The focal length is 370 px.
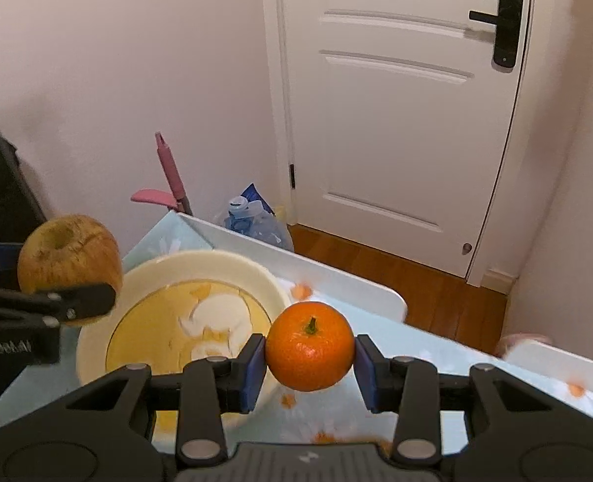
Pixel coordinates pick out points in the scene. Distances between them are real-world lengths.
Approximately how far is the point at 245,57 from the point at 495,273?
1181 mm

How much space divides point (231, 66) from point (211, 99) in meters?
0.134

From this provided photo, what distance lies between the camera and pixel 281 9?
3.437 ft

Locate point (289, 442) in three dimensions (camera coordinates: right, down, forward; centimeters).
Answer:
(-0.7, 15.4, 25.2)

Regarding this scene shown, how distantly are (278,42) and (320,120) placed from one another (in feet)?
1.040

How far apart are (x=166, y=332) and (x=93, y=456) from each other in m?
0.300

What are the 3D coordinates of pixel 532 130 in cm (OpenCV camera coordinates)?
(67.9, -32.9, 87.2)

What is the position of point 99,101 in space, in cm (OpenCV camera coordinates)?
(-44.9, -32.0, 70.9)

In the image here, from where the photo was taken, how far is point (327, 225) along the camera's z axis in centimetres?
156.3

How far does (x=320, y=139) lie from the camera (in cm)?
131.0

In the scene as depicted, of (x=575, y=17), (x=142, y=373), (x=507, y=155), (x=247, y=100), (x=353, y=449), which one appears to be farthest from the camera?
(x=247, y=100)

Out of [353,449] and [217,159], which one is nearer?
[353,449]

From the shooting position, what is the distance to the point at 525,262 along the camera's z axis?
3.711 ft

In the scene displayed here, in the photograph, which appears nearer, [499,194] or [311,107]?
[499,194]

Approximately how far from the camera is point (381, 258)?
1.475 m

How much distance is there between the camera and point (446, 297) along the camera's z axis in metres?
1.303

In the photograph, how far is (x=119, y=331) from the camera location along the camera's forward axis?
32.9cm

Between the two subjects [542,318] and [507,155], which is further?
[507,155]

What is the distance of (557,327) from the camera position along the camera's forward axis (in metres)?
0.600

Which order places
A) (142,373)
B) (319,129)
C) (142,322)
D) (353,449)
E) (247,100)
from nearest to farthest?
1. (353,449)
2. (142,373)
3. (142,322)
4. (247,100)
5. (319,129)

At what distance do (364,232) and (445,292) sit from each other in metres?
0.406

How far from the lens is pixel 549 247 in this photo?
33.81 inches

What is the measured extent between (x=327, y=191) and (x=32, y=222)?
3.639ft
